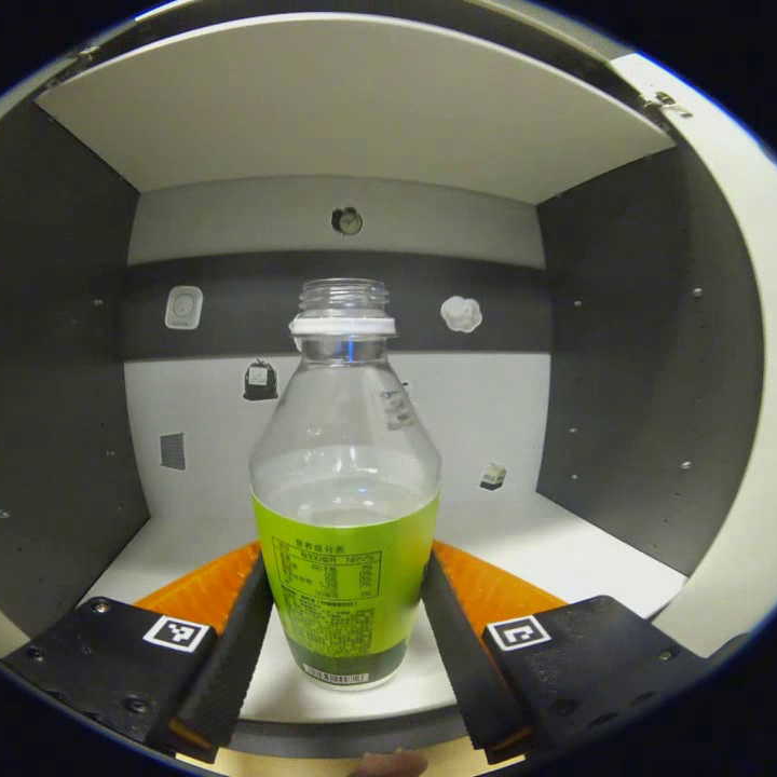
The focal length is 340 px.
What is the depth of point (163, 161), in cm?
22.6
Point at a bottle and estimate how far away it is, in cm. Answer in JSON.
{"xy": [342, 460], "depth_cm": 9.0}
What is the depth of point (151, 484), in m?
0.322
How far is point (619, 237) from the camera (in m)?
0.227
